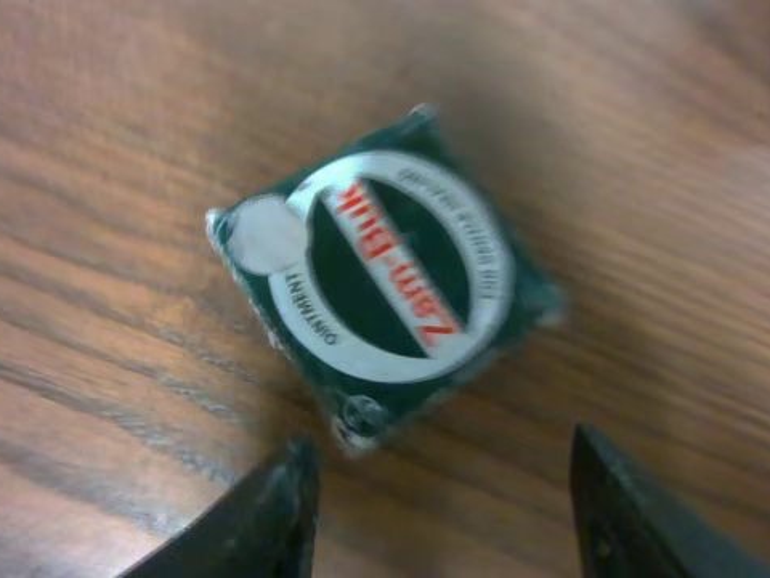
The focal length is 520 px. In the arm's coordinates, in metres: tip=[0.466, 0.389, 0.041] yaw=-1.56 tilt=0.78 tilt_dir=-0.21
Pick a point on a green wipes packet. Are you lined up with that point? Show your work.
Green wipes packet: at (387, 275)
Where the gripper would land if lowered vertically: (401, 473)
Gap right in the image ~ -0.009 m
Gap up in the image ~ 0.043 m
Image right, in the arm's axes = (cos(yaw), sin(yaw)) = (cos(-1.56), sin(-1.56)) = (0.011, -1.000)
Image up, in the arm's axes = (-sin(yaw), cos(yaw)) = (1.000, 0.011)
Move = gap right * image right + gap up * image up = -0.009 * (0.011, -1.000) + 0.043 * (1.000, 0.011) = (0.043, 0.009) m
Goal = tip + move = (0.466, 0.389) + (0.043, 0.009) = (0.509, 0.398) m
Distance to move = sqrt(0.043**2 + 0.009**2) = 0.044 m
Lined up (within 0.02 m)? 0.044 >= 0.02, so no
